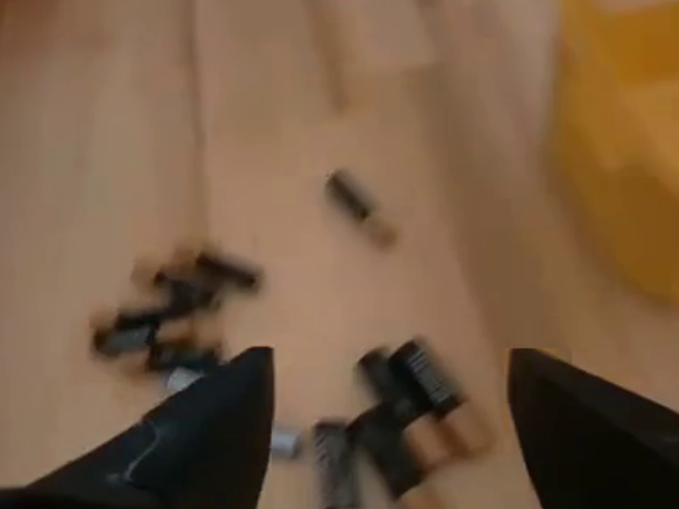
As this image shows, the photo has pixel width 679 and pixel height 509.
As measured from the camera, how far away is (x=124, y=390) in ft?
0.789

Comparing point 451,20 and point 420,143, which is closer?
point 420,143

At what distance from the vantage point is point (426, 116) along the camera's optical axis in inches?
12.05

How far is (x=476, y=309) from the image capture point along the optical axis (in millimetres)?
245

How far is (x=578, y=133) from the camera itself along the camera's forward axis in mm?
234

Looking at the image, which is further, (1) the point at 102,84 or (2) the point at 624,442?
(1) the point at 102,84

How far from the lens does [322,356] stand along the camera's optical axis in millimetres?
240

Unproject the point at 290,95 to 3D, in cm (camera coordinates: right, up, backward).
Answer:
(-2.7, 8.7, -32.4)

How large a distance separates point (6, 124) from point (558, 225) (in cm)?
30.6

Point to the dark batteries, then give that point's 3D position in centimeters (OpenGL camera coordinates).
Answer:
[386,417], at (1.7, -6.0, -21.3)

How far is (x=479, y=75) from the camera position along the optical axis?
1.044ft

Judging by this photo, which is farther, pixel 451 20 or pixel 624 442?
pixel 451 20

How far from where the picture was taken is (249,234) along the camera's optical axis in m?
0.277

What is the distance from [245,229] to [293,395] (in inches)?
3.42

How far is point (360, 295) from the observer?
9.99 inches

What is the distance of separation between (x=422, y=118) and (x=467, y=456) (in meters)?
0.173

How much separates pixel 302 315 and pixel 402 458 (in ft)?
0.250

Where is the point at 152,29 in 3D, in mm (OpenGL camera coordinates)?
(-118, 142, -370)
